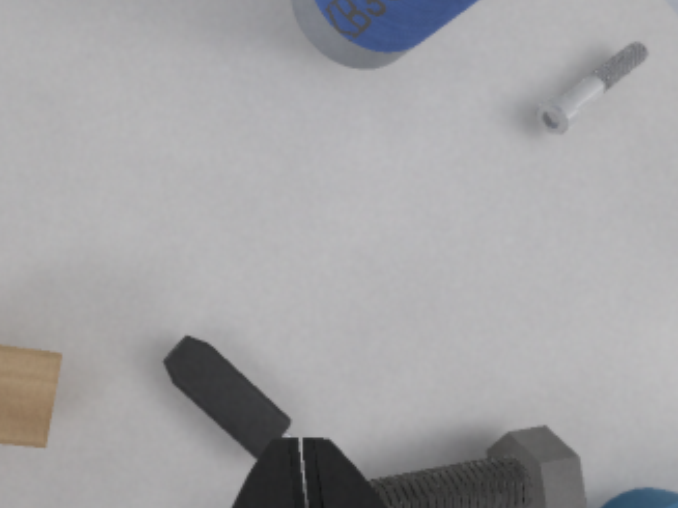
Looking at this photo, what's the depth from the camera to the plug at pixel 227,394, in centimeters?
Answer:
Looks like 19.8 centimeters.
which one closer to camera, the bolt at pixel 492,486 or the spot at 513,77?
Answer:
The bolt at pixel 492,486 is closer.
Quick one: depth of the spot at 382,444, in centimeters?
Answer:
That's 22.4 centimeters.
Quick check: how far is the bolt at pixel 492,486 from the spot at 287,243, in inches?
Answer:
Close to 3.5 inches.
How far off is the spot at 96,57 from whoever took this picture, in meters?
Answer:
Close to 0.201 meters.
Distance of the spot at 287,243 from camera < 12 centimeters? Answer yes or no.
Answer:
No.
